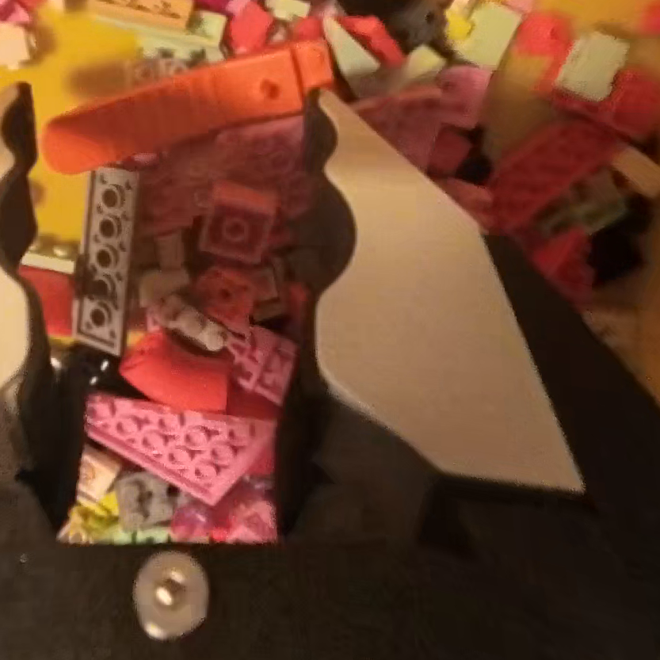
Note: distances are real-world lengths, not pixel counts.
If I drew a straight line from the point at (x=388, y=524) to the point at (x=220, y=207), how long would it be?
Measured point to point, the point at (x=388, y=524) and the point at (x=220, y=207) are 9.7 cm apart.
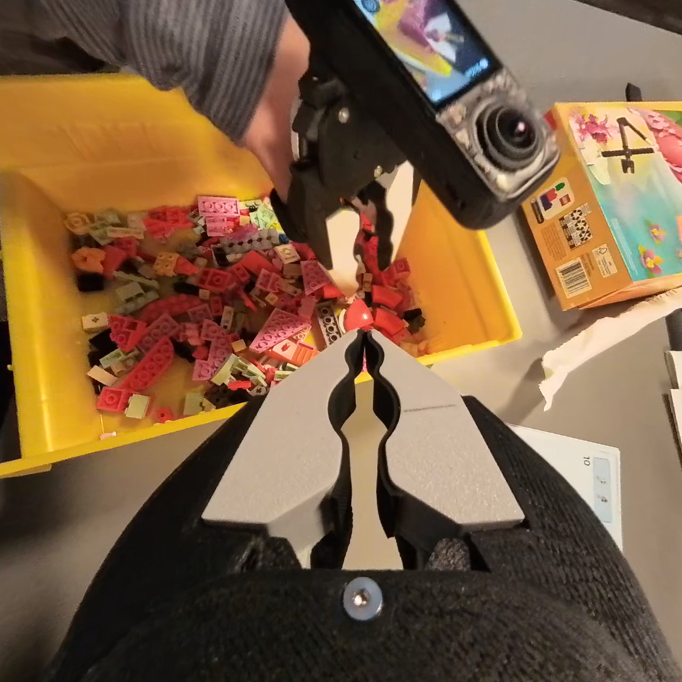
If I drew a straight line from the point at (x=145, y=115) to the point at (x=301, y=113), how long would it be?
Measured point to point, the point at (x=145, y=115) and the point at (x=301, y=113) are 15.0 cm apart.
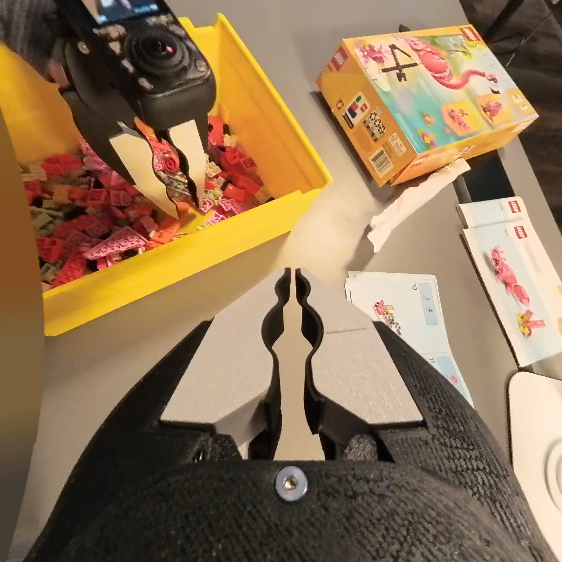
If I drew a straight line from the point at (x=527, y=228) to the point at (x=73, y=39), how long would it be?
Measured point to point, the point at (x=527, y=228) and the point at (x=73, y=39) are 55.5 cm apart.
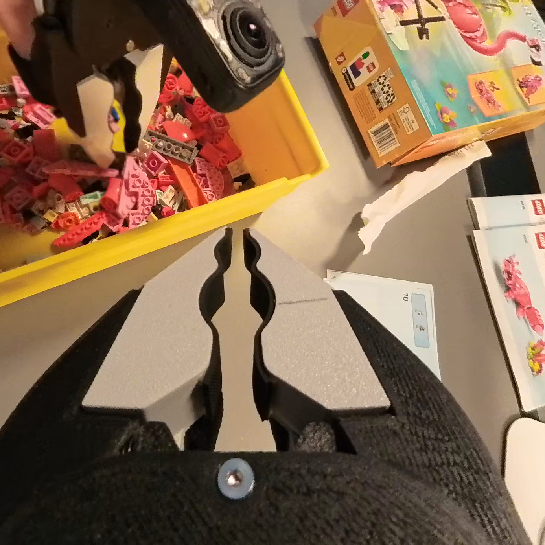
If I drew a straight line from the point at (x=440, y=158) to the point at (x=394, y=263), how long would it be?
Measured point to point, the point at (x=440, y=158) and the point at (x=394, y=263) are 14.5 cm apart.
